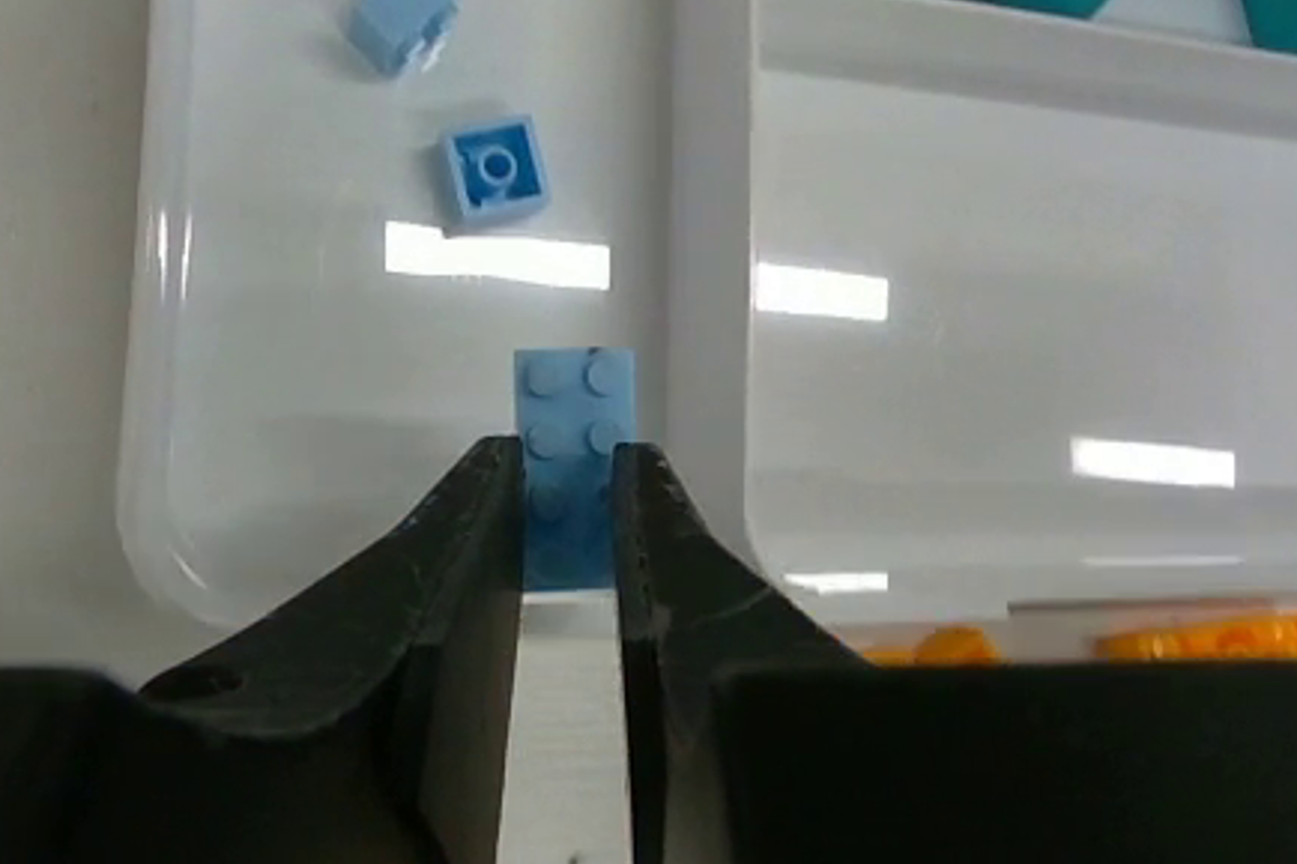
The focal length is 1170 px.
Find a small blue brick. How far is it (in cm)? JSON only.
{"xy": [575, 396], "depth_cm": 15.4}
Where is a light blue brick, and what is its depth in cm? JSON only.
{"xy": [494, 165], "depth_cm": 20.7}
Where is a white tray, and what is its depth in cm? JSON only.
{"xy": [1292, 270], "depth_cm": 26.2}
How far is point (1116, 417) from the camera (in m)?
0.245
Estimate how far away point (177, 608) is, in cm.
19.2
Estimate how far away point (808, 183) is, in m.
0.228
